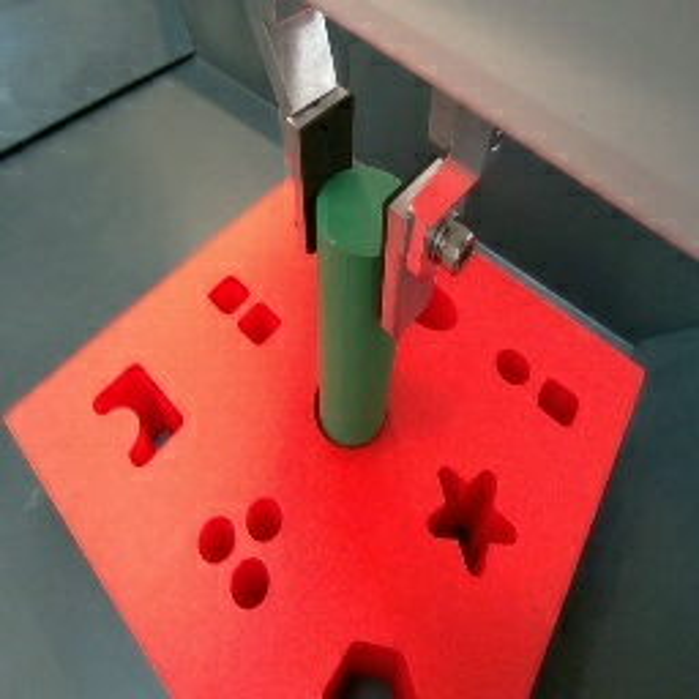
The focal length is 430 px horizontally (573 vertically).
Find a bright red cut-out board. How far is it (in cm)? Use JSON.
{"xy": [342, 566], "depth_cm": 17.1}
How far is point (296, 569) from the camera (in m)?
0.17
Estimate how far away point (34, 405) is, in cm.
20.2
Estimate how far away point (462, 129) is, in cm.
10.1
